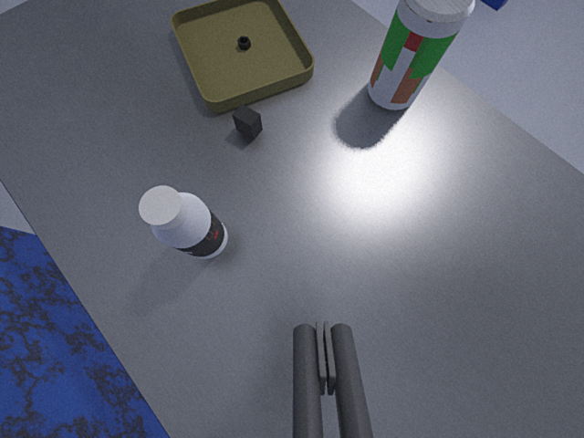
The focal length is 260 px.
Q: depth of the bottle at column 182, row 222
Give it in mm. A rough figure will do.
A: 198 millimeters.
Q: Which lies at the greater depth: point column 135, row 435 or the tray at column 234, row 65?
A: Point column 135, row 435.
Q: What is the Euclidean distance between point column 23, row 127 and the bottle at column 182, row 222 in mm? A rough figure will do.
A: 314 millimeters.
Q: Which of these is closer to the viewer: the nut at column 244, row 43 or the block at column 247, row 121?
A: The block.
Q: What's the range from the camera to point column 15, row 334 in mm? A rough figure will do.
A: 470 millimeters.
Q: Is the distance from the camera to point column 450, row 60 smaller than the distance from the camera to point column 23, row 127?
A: No.
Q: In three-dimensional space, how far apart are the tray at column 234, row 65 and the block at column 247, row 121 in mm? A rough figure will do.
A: 118 millimeters.
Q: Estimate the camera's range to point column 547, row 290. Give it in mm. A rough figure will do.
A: 281 millimeters.
